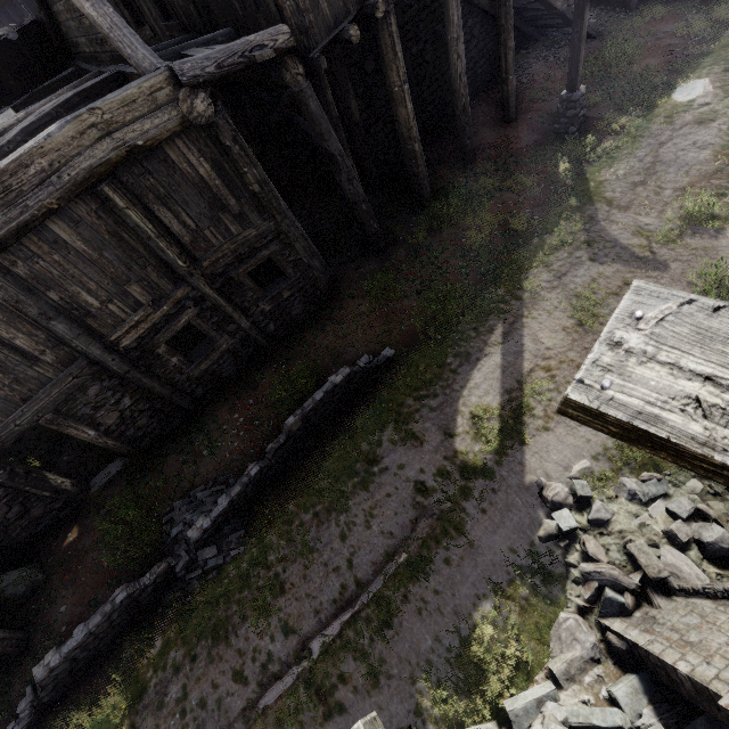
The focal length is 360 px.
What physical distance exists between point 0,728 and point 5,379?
614 cm

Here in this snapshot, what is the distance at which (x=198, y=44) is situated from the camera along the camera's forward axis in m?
7.87

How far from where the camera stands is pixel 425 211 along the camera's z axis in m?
11.6

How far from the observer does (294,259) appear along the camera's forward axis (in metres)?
9.38

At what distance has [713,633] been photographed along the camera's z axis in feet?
13.5

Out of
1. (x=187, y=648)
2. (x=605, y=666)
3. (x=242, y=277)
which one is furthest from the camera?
(x=242, y=277)

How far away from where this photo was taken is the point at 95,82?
7.23 metres

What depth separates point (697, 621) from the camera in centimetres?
435

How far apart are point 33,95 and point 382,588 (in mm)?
14451

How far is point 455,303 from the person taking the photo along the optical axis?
8.60m

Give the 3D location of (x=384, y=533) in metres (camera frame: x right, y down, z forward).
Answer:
(0.35, 3.00, 6.47)

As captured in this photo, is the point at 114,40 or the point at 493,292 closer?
the point at 114,40

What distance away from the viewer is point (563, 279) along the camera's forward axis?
8484mm

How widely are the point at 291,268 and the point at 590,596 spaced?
8.79 m

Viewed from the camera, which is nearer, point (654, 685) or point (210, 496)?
point (654, 685)

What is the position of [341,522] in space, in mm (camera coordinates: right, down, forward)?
(-433, 2927, 6762)

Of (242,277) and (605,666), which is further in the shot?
(242,277)

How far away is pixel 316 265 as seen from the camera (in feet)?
32.1

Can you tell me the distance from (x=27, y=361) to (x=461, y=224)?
1070cm

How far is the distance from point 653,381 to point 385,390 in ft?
24.1

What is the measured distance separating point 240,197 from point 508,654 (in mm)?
9362

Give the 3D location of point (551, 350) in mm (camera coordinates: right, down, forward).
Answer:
(3894, -296, 7574)

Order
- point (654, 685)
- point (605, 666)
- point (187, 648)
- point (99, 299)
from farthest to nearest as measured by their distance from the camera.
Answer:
point (99, 299)
point (187, 648)
point (605, 666)
point (654, 685)
